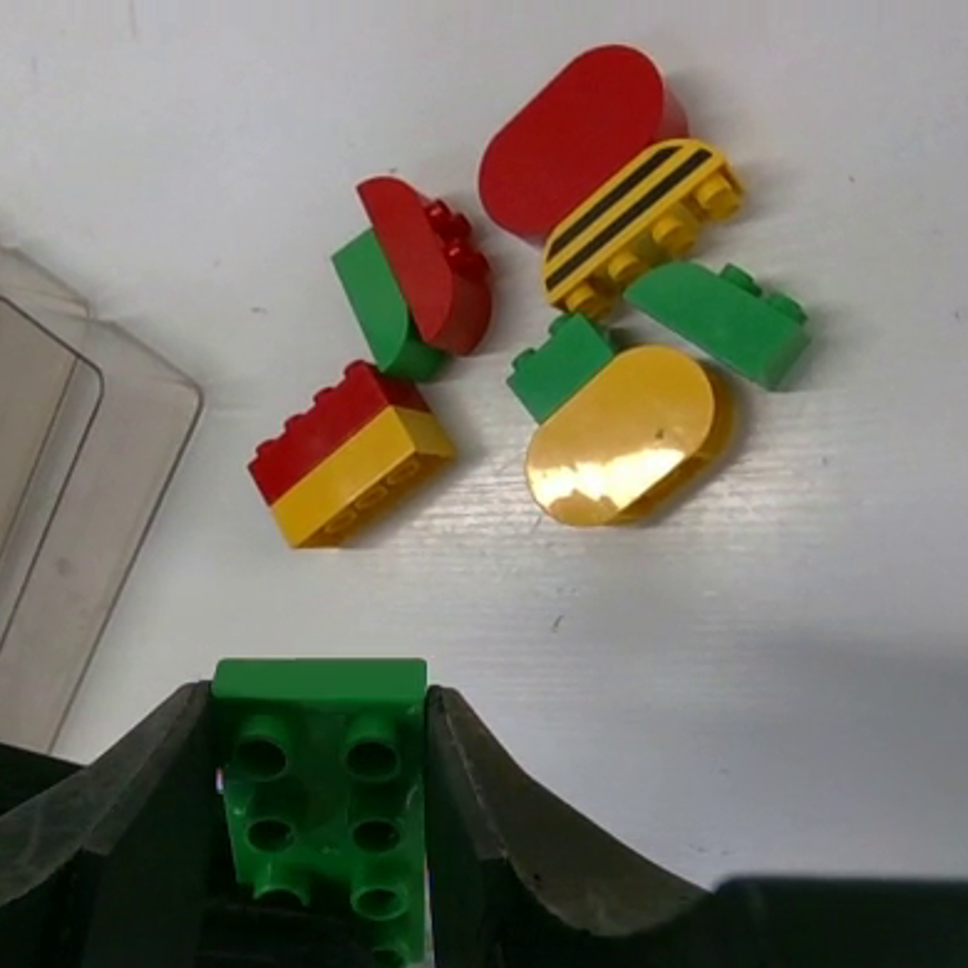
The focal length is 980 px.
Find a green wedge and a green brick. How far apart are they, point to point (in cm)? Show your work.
Green wedge: at (730, 321), depth: about 27.6 cm
Green brick: at (316, 832), depth: about 15.0 cm
Gap in the image plane: about 16.0 cm
Depth gap = 27.6 - 15.0 = 12.6 cm
Distance = sqrt(gap in the image plane^2 + depth gap^2) = sqrt(16.0^2 + 12.6^2) = 20.4 cm
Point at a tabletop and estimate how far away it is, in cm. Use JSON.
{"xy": [165, 150], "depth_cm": 42.2}
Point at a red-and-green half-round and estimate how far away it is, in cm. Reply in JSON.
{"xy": [410, 271], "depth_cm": 32.8}
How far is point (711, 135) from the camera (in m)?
0.305
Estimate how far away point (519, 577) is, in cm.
34.8
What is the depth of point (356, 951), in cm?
15.7
